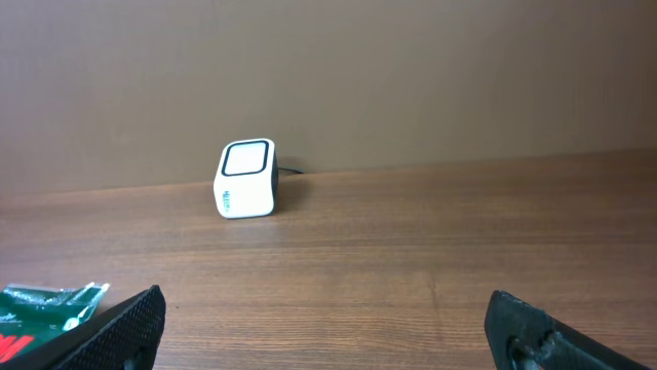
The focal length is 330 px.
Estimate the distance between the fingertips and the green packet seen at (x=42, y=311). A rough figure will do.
roughly 41 centimeters

